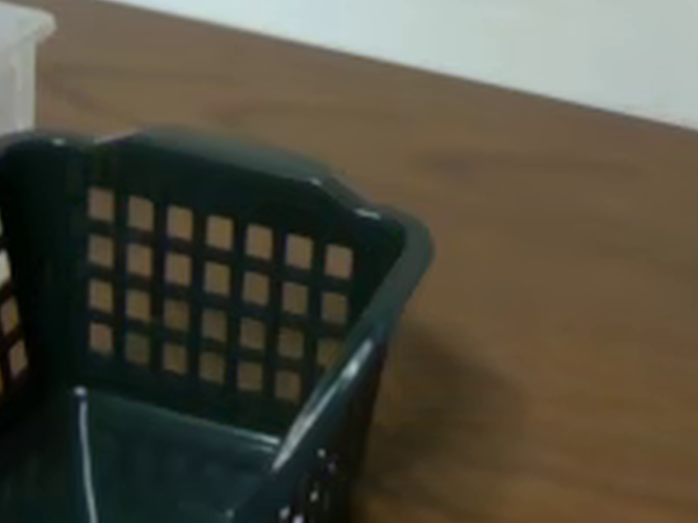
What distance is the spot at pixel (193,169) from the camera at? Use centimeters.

33.9 cm

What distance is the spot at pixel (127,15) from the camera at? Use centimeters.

66.7 cm

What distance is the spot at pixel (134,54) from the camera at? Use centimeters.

61.7 cm

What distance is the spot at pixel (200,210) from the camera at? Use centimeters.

34.5 cm

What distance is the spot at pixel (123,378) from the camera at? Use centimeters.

38.1 cm

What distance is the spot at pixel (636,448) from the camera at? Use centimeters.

37.8 cm

